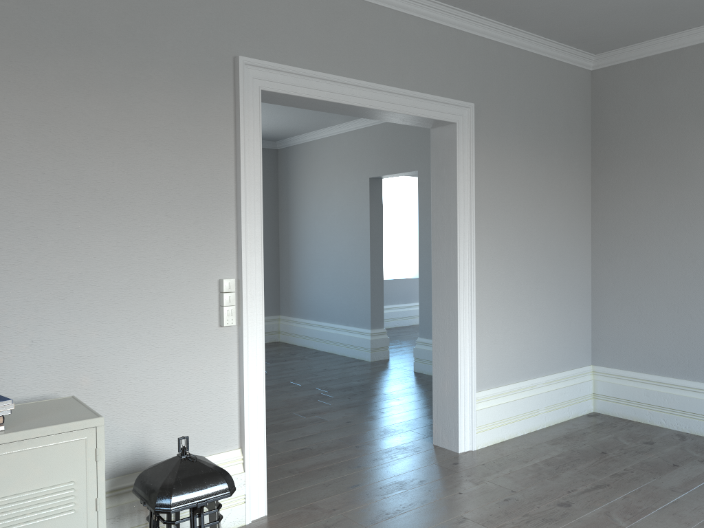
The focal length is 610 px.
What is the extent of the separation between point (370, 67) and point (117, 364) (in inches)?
79.7

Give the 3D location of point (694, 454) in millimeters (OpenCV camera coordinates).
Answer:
(2113, 1201, 3760)

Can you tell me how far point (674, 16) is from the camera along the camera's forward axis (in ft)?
12.7

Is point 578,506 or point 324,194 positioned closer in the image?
point 578,506

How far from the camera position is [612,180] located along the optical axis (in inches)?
182

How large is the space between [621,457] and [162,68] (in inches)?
133

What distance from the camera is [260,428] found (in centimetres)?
295

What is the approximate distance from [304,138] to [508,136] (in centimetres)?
413

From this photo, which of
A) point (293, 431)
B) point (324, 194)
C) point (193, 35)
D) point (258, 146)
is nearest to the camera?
point (193, 35)

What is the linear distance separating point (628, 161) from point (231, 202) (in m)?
3.13

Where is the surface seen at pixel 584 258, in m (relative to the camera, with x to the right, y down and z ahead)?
(1.79, -0.01, 4.71)

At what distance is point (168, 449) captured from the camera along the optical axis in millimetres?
2684

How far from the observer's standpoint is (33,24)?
7.66 feet

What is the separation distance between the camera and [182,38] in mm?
2702

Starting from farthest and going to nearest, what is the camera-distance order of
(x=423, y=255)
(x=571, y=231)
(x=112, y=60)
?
(x=423, y=255) > (x=571, y=231) > (x=112, y=60)

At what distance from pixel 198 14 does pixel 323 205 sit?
4880 millimetres

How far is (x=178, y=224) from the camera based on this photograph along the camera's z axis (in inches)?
106

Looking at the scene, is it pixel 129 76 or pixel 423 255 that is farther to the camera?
pixel 423 255

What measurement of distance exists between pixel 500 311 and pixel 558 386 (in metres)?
0.86

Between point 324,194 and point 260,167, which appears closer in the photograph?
point 260,167

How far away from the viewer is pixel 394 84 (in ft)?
11.4

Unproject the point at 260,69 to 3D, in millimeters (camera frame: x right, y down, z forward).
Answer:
(-436, -913, 2915)

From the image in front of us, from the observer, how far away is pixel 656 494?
3.17 m
